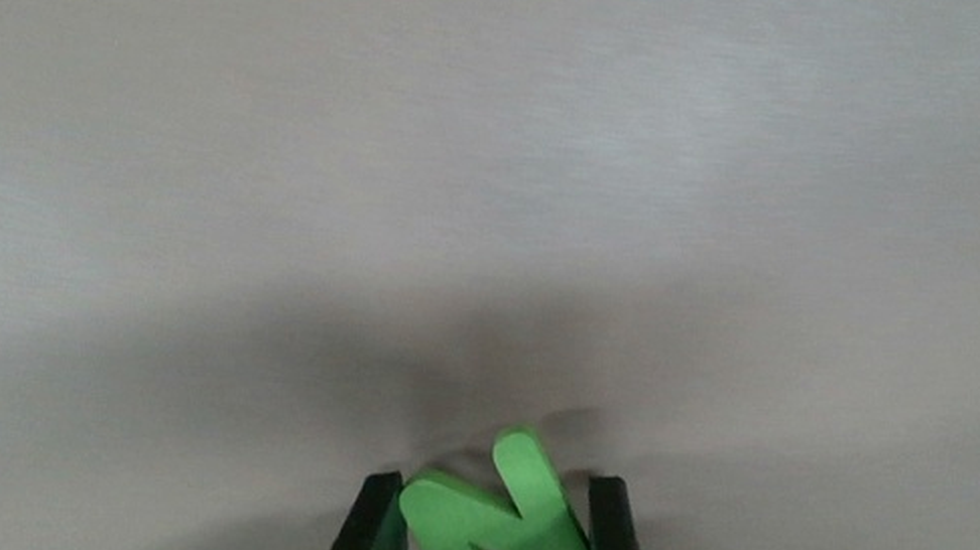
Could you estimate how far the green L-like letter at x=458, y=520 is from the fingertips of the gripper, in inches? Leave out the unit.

0.5

